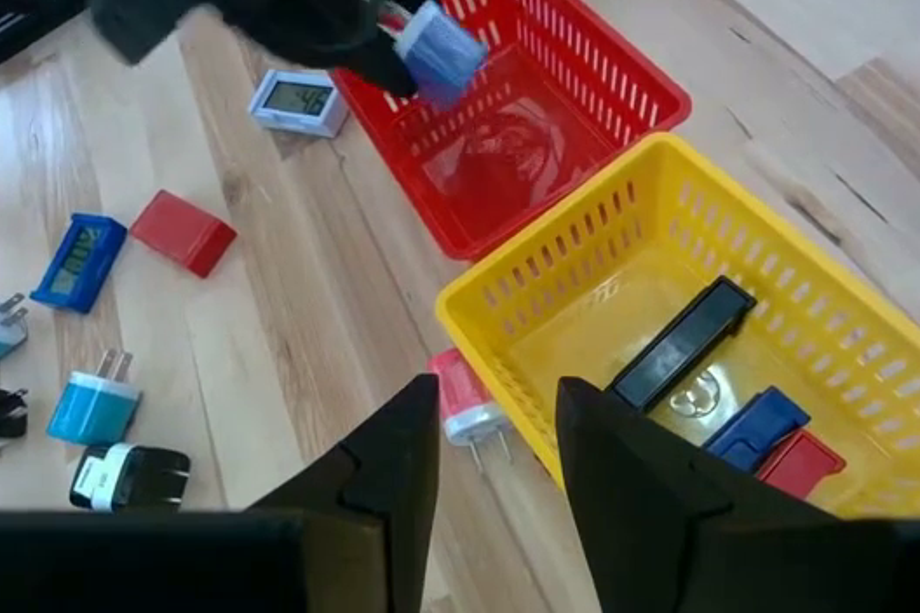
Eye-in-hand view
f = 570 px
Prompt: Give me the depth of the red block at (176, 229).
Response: 33.6 cm

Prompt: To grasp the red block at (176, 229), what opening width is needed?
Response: 3.4 cm

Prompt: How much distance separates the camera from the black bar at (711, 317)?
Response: 20.8 cm

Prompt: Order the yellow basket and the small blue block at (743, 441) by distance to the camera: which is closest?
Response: The small blue block

